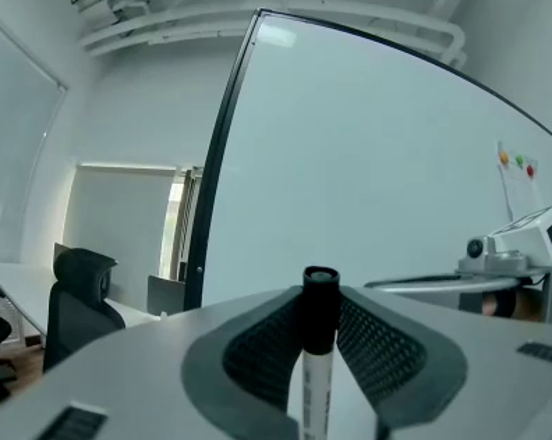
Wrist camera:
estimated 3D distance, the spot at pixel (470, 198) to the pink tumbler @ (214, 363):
Can't see any pink tumbler
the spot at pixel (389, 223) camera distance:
26.0 centimetres
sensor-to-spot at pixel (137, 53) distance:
160.9 centimetres
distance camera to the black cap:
9.9 centimetres
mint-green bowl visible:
No
